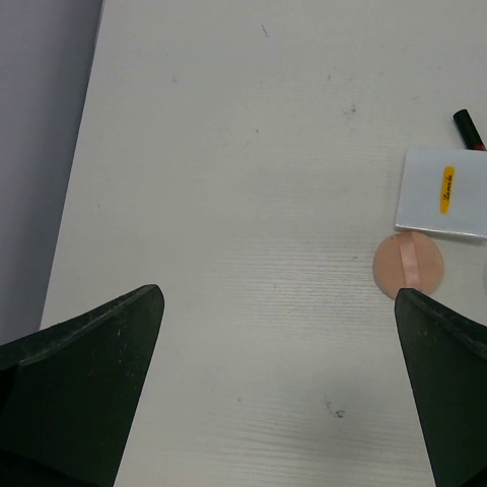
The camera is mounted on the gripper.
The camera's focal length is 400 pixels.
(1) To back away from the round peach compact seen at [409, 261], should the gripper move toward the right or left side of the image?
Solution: left
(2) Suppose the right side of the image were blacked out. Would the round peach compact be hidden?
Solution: yes
